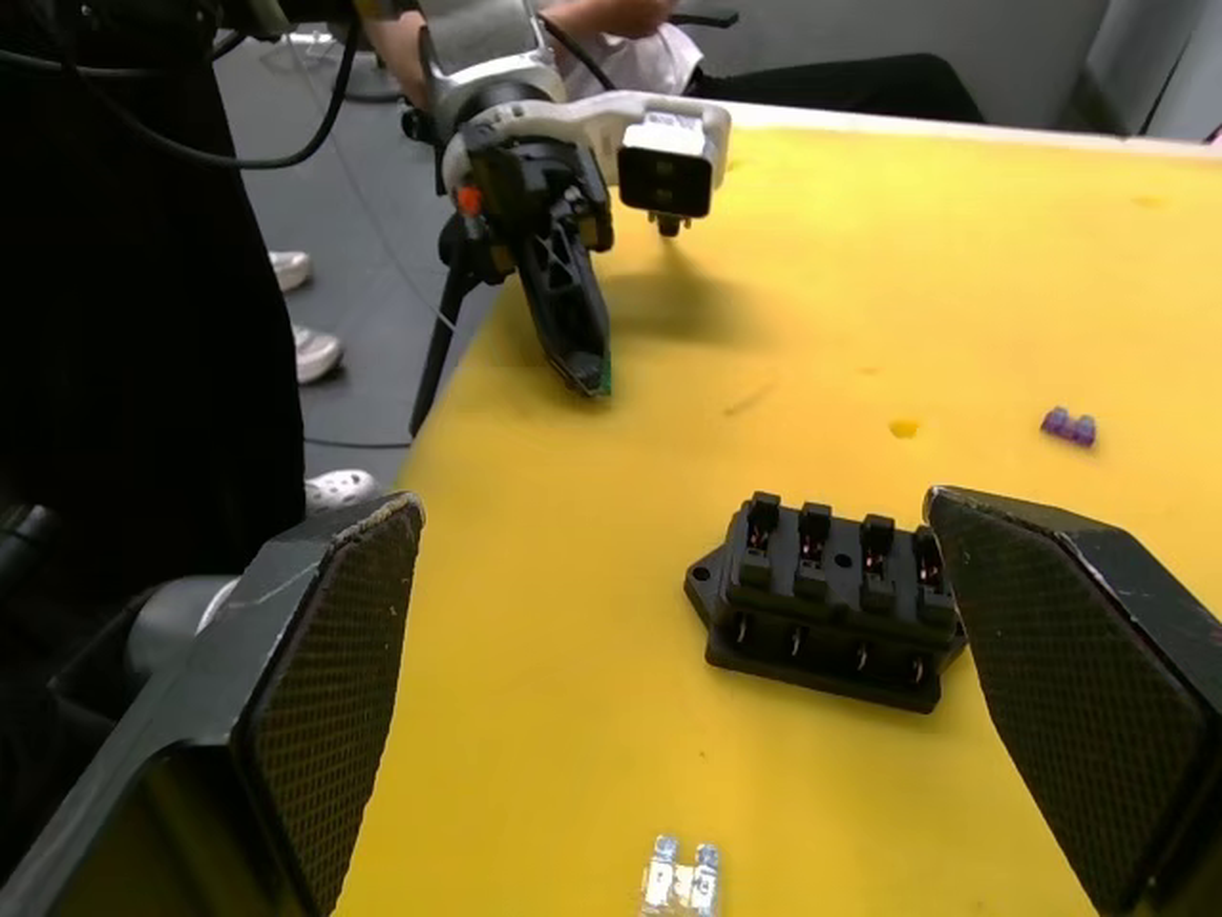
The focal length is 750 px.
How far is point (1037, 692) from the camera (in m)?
0.08
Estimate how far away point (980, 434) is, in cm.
29.0
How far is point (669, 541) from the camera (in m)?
0.25
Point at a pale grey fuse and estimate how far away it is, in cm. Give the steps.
Location: (682, 879)
Endpoints: (646, 875), (718, 875)
Span in the image = 718 - 646 = 72 px
Physical span ~ 1.7 cm
Distance from the camera = focal length * physical span / span in the image = 750 * 1.7 / 72 = 17.7 cm
